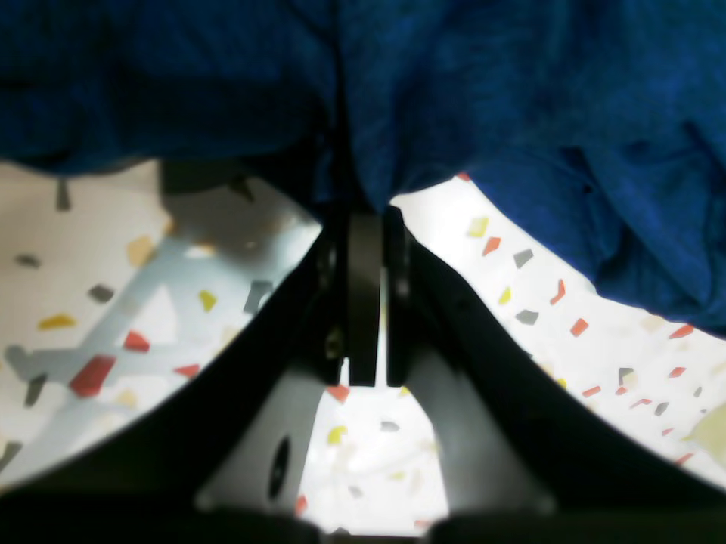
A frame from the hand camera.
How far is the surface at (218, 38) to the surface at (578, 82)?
9.3 cm
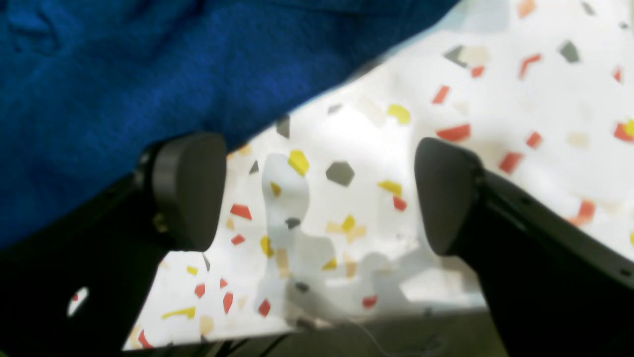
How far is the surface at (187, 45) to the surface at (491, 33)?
14.2 cm
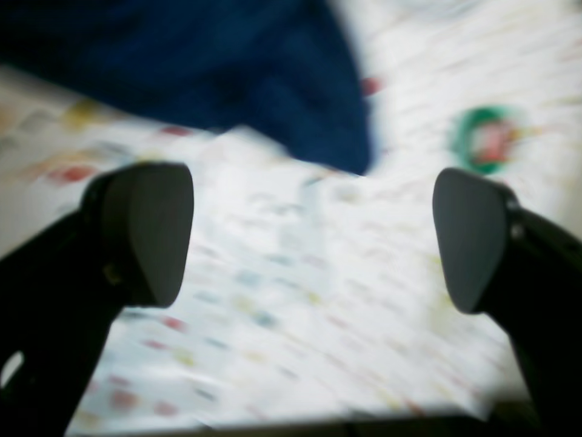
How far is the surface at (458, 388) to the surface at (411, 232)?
22.0 cm
